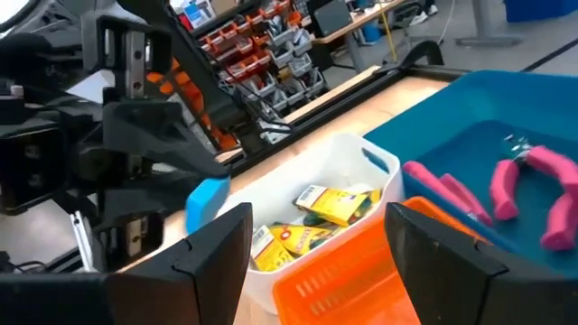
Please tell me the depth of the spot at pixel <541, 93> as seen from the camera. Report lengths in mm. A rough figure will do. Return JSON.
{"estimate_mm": 307}
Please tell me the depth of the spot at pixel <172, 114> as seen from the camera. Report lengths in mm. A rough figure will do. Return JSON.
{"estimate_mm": 211}
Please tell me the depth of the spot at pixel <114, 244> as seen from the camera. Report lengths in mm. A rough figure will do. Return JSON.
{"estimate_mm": 217}
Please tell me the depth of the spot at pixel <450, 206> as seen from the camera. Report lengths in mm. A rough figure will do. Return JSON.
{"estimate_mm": 229}
